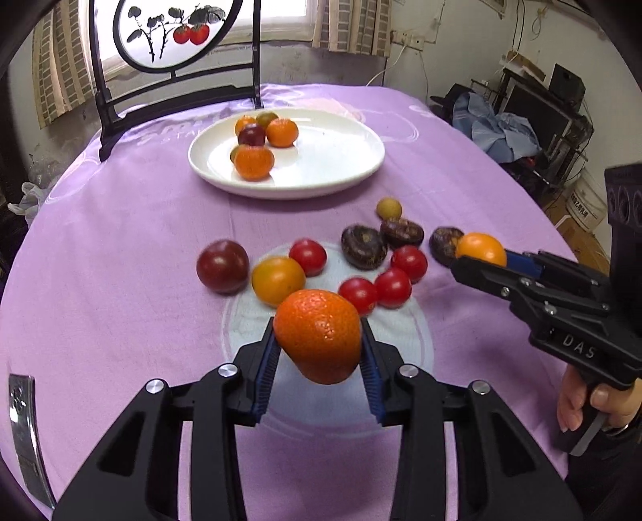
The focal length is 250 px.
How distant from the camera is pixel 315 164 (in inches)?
11.78

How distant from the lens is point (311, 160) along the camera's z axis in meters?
0.31

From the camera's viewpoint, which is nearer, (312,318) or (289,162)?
(312,318)

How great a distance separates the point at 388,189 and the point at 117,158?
1.533 feet

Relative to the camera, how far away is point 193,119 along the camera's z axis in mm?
391

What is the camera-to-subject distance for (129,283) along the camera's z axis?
18.1cm

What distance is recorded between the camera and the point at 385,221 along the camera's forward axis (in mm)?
227

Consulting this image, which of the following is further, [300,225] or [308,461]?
[300,225]

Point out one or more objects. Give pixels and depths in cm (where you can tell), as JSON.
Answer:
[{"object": "dark plum", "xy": [223, 265], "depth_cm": 16.6}, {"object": "yellow tomato", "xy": [278, 279], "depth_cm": 16.4}, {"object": "bumpy deep-orange mandarin", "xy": [319, 335], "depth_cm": 8.8}, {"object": "white oval plate", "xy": [341, 176]}]

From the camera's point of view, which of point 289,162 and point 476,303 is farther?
point 289,162

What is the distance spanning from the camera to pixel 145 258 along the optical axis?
19.8 cm

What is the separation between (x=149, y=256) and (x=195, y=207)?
0.07m

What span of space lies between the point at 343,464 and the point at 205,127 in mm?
490

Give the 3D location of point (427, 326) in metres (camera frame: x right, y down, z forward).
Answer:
(0.090, 0.051, 0.182)

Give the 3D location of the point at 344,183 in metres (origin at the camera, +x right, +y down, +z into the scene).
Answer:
(0.027, -0.078, 0.232)

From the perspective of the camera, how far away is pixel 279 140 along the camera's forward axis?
30.5 centimetres

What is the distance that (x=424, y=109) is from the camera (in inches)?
19.88

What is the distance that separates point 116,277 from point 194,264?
90mm
